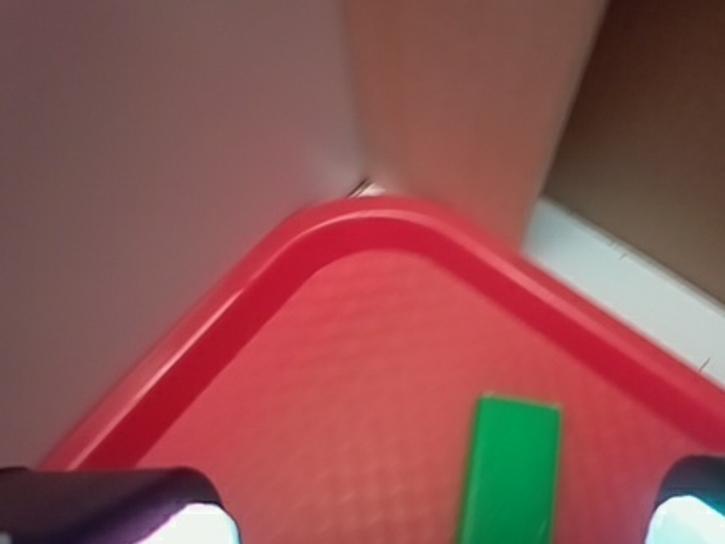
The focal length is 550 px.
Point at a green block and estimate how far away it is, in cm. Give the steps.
Location: (511, 476)
Endpoints: (465, 494), (554, 505)
Size in pixels = √((554 - 465)² + (505 - 494)²) = 90 px
Actual size ≈ 2.8 cm
Depth = focal length · actual size / size in pixels = 550 · 2.8 / 90 = 17.1 cm
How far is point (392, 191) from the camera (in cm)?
21.8
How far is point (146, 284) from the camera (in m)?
0.167
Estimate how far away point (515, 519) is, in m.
0.169
